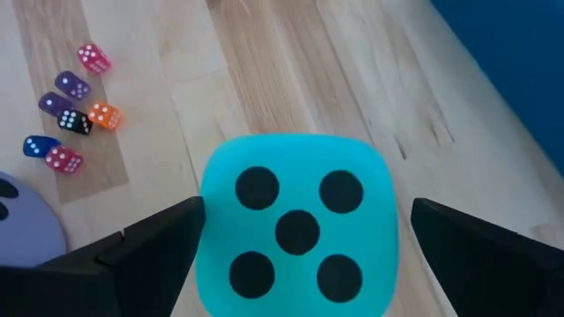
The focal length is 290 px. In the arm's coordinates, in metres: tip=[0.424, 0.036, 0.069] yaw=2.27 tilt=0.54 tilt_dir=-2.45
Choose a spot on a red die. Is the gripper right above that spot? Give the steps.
Red die: at (92, 57)
Going straight down, the gripper lands at: (309, 208)
Error right in the image ≈ -0.137 m
Error up in the image ≈ 0.100 m
Image right, in the arm's axes = (cos(yaw), sin(yaw)) = (cos(2.27), sin(2.27)) = (-0.644, 0.765)
Image up, in the arm's axes = (-sin(yaw), cos(yaw)) = (-0.765, -0.644)
Move = error right × image right + error up × image up = -0.137 × (-0.644, 0.765) + 0.100 × (-0.765, -0.644) = (0.012, -0.169) m
Target = tip + move = (0.424, 0.036) + (0.012, -0.169) = (0.436, -0.133) m
Length of the move = √(0.012² + (-0.169)²) = 0.169 m
Lined up (within 0.02 m)? 0.169 ≥ 0.02, so no
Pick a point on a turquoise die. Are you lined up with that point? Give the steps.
Turquoise die: at (296, 259)
Going straight down, the gripper lands at: (309, 208)
Error right in the image ≈ -0.005 m
Error up in the image ≈ -0.019 m
Image right, in the arm's axes = (cos(yaw), sin(yaw)) = (cos(2.27), sin(2.27)) = (-0.644, 0.765)
Image up, in the arm's axes = (-sin(yaw), cos(yaw)) = (-0.765, -0.644)
Move = error right × image right + error up × image up = -0.005 × (-0.644, 0.765) + (-0.019) × (-0.765, -0.644) = (0.018, 0.008) m
Target = tip + move = (0.424, 0.036) + (0.018, 0.008) = (0.442, 0.044) m
Length of the move = √(0.018² + 0.008²) = 0.01970 m
Lined up (within 0.02 m)? 0.01970 < 0.02, so yes
